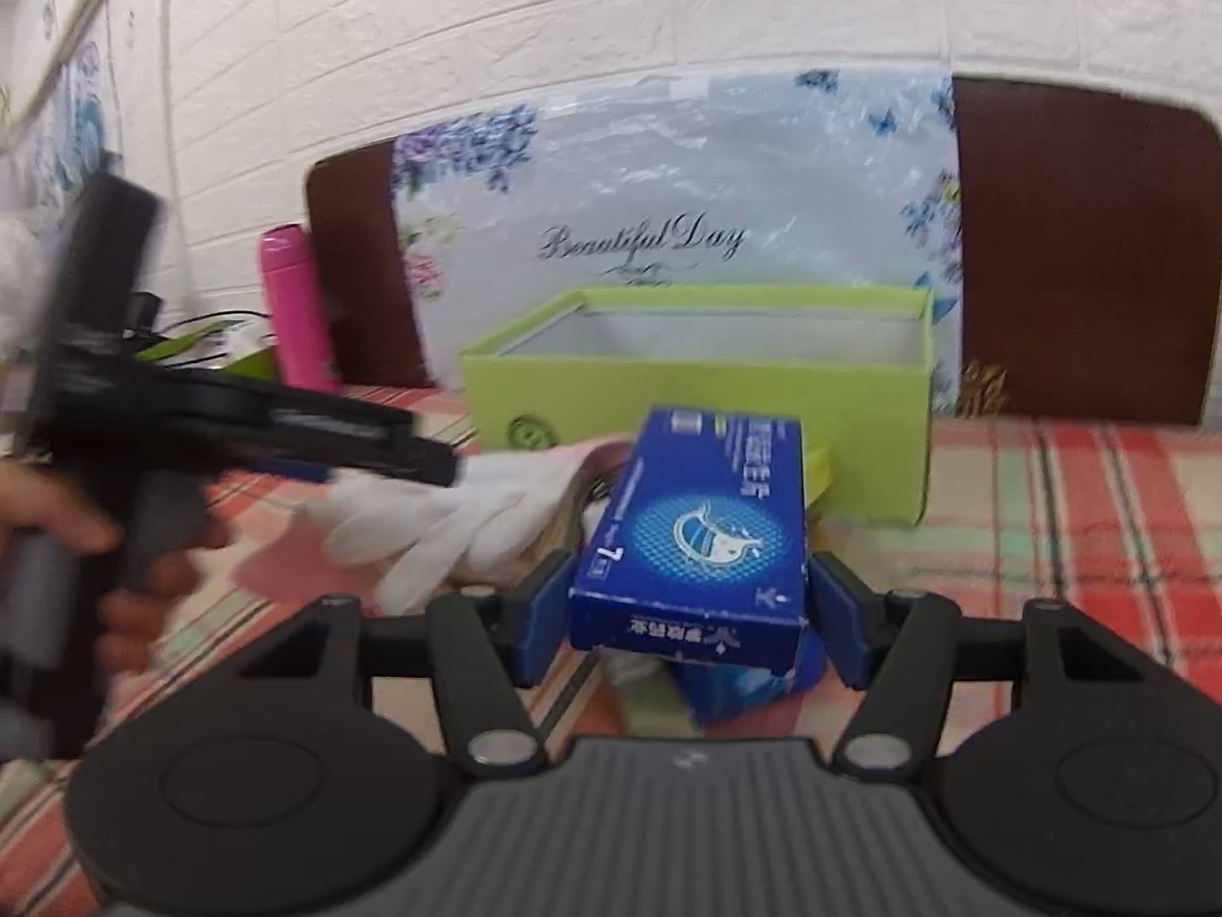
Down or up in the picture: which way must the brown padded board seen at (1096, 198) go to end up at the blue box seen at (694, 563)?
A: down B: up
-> A
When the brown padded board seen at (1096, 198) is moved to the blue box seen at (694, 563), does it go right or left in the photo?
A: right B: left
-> B
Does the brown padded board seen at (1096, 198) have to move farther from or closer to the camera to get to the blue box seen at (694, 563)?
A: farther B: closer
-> B
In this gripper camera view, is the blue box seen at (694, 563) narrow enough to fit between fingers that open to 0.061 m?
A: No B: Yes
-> B
